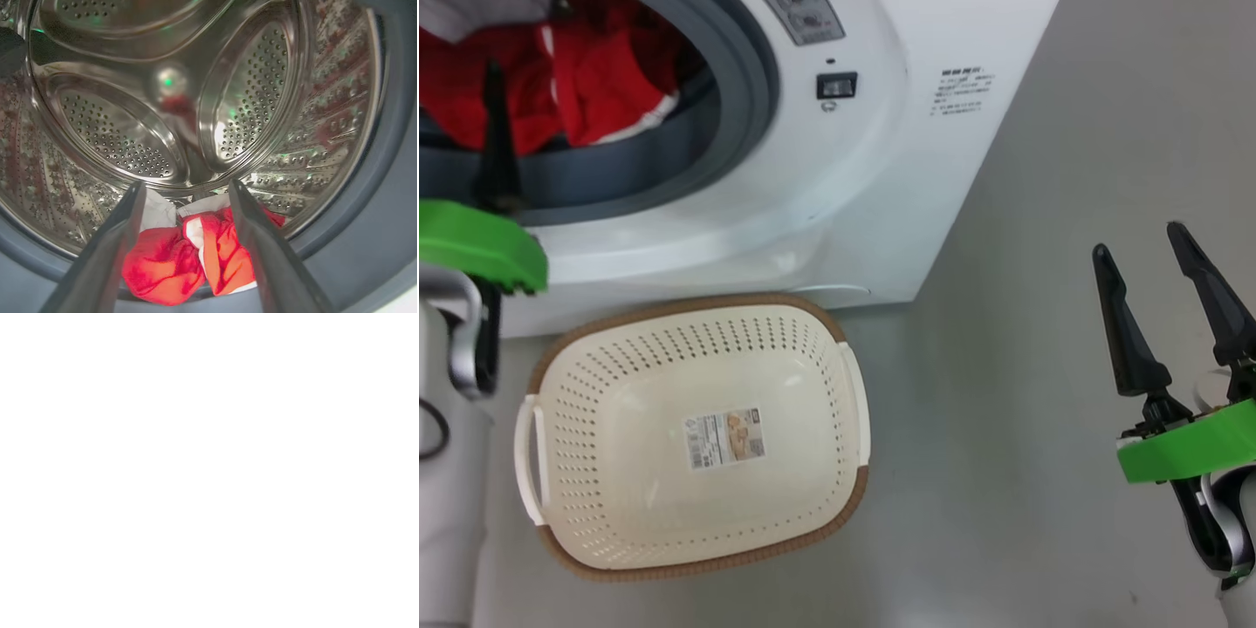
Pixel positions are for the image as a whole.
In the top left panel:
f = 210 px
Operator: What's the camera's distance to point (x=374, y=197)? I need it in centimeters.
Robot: About 13.5 cm
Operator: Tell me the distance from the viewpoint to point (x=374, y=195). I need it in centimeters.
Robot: About 13.5 cm
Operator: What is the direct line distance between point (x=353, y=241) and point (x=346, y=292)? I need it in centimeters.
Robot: About 3.5 cm
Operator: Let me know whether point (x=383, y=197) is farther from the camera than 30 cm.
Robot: No
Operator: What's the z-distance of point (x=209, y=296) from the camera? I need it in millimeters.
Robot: About 193 mm
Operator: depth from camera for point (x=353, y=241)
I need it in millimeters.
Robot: About 145 mm
